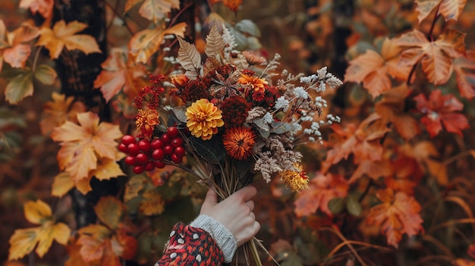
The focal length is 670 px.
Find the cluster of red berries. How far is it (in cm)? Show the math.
Location: (152, 151)
Edge pixels: (121, 151), (182, 145)
Apparent size = sqrt((182 - 121)**2 + (151 - 145)**2) = 61 px
Actual size ~ 9.0 cm
Distance from the camera = focal length * actual size / apparent size = 670 * 9.0 / 61 = 98.9 cm
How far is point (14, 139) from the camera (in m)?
1.522
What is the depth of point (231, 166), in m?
1.006
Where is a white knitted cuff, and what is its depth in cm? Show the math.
Location: (218, 235)
Edge pixels: (199, 215), (234, 251)
Apparent size = sqrt((234 - 199)**2 + (251 - 215)**2) = 50 px
Actual size ~ 7.4 cm
Distance from the camera = focal length * actual size / apparent size = 670 * 7.4 / 50 = 99.2 cm
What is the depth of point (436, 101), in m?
1.253
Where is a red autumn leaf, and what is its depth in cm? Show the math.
Location: (432, 53)
Edge pixels: (403, 51), (464, 54)
Apparent size = sqrt((464 - 403)**2 + (54 - 51)**2) = 61 px
Actual size ~ 10.3 cm
Distance from the camera = focal length * actual size / apparent size = 670 * 10.3 / 61 = 113.1 cm
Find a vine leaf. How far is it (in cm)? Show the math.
Location: (85, 145)
Edge pixels: (60, 167), (111, 123)
Apparent size = sqrt((111 - 60)**2 + (167 - 123)**2) = 67 px
Actual size ~ 11.6 cm
Distance from the camera = focal length * actual size / apparent size = 670 * 11.6 / 67 = 116.0 cm
